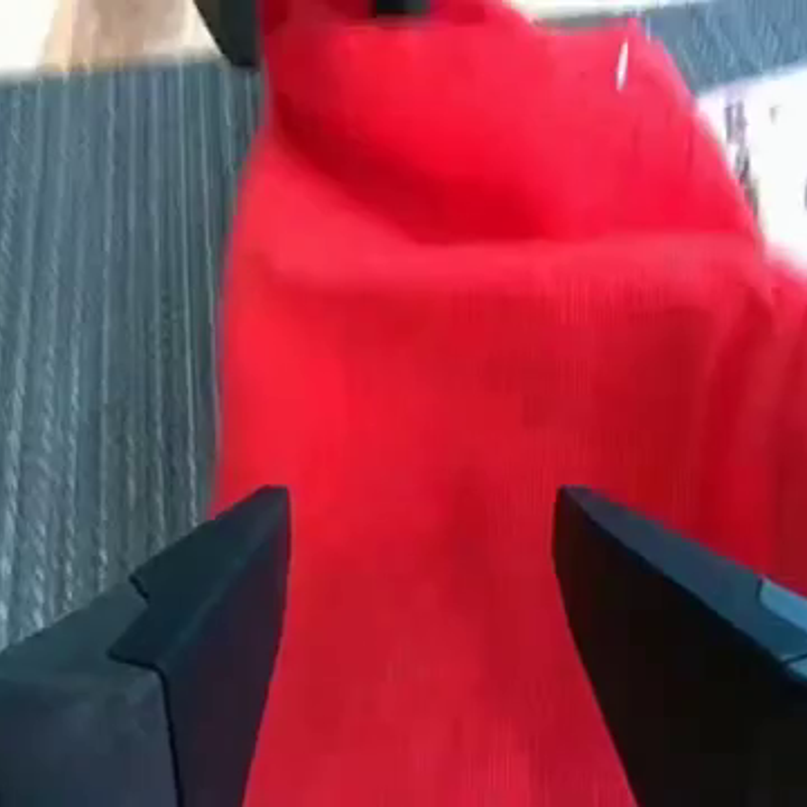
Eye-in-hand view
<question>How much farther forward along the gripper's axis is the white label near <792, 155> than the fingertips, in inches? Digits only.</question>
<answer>5.3</answer>
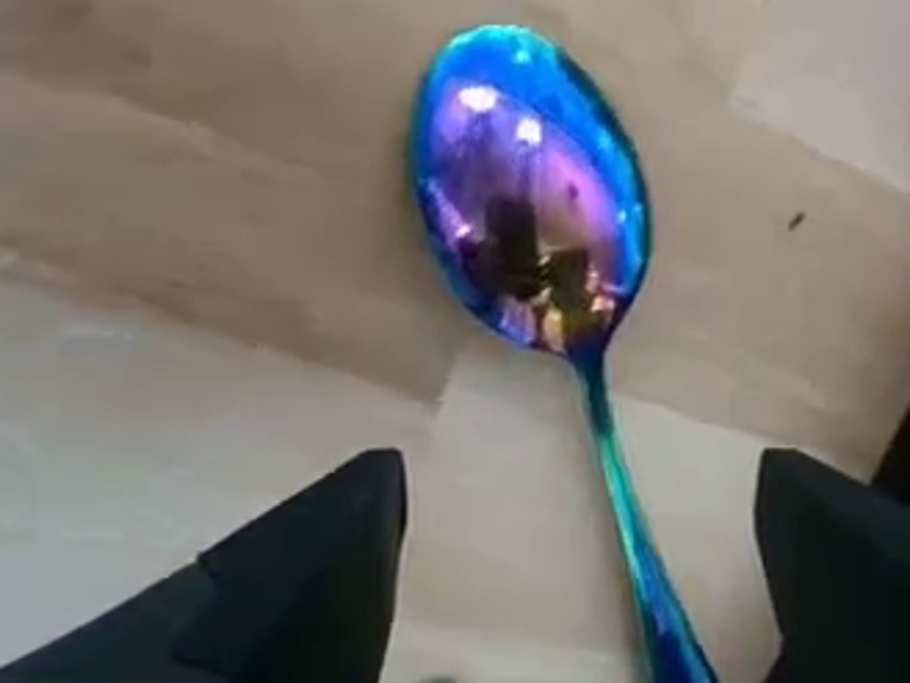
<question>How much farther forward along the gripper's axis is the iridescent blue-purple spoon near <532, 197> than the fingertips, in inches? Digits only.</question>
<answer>1.0</answer>
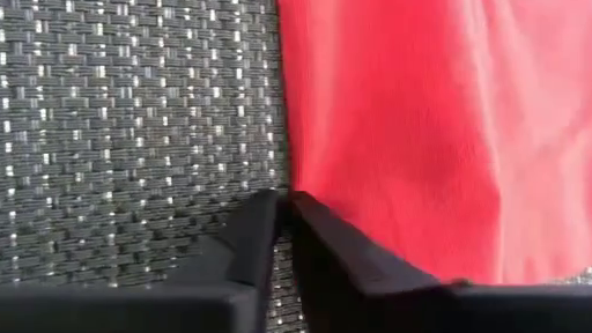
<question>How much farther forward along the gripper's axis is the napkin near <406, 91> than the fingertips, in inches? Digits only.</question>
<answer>0.8</answer>
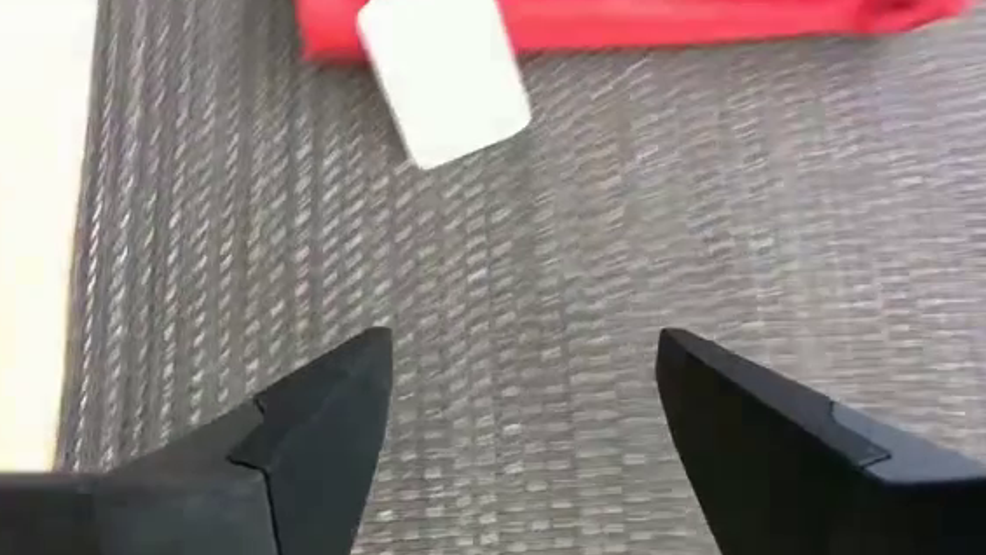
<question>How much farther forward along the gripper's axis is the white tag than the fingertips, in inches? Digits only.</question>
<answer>3.6</answer>
